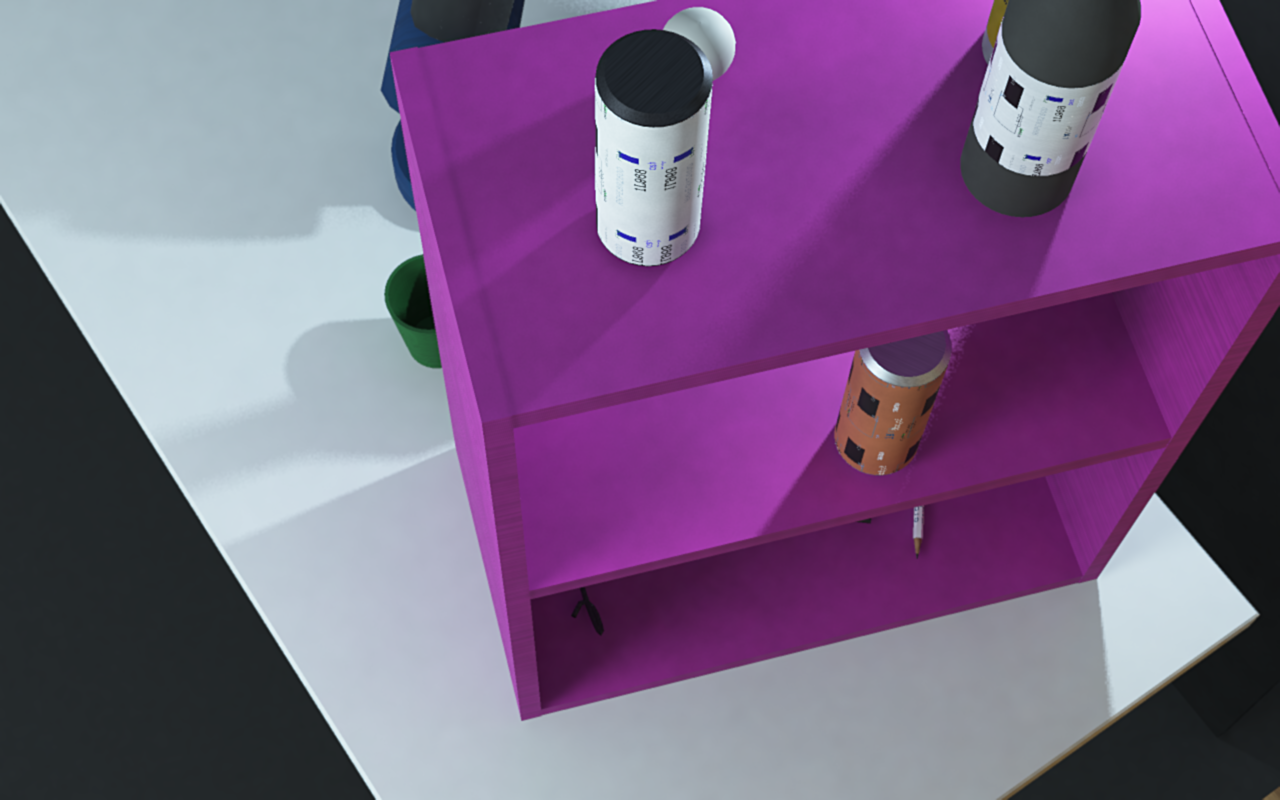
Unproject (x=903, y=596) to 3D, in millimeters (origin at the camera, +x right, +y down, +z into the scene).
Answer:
(196, 146, 1432)

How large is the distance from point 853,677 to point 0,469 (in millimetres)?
1418

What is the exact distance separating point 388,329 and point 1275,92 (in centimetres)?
75.2

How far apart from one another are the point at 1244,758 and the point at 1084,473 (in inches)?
42.50

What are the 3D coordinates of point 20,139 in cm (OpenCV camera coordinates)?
(-51.7, -21.7, 160.9)

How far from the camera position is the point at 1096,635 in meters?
1.437

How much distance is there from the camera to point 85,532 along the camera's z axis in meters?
2.413

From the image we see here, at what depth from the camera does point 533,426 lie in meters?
1.212

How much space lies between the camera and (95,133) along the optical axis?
161.3 cm

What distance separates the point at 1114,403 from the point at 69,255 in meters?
0.843

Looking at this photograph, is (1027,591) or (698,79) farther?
(1027,591)

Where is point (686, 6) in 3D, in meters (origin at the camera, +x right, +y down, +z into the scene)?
(0.025, -0.214, 1.048)

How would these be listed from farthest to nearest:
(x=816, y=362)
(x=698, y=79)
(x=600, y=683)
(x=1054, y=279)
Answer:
(x=600, y=683) > (x=816, y=362) > (x=1054, y=279) > (x=698, y=79)

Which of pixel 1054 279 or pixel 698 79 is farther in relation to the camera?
pixel 1054 279

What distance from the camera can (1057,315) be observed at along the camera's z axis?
125.3cm

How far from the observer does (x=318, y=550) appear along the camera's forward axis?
1.455 m

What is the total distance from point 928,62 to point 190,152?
2.558 ft

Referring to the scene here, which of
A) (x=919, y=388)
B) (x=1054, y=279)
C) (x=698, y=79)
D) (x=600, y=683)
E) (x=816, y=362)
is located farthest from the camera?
(x=600, y=683)

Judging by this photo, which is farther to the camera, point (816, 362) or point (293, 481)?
point (293, 481)

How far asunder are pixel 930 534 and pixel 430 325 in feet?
1.398

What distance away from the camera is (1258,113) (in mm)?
1024

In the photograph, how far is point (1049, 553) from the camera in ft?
4.753

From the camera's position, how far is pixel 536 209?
99.0 cm
